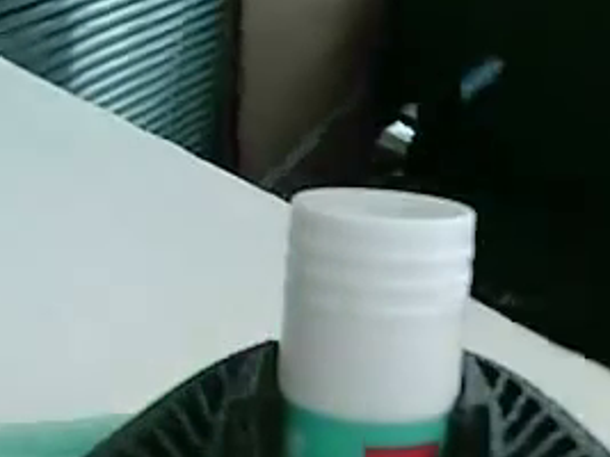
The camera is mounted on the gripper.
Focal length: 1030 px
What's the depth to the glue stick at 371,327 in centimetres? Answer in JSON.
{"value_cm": 12.6}
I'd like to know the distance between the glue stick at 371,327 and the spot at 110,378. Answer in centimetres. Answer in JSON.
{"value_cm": 39.3}
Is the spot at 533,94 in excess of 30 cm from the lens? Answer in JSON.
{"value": true}
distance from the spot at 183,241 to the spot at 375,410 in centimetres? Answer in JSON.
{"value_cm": 47.6}
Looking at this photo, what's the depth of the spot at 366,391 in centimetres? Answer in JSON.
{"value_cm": 12.6}
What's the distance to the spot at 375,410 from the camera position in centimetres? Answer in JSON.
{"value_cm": 12.6}
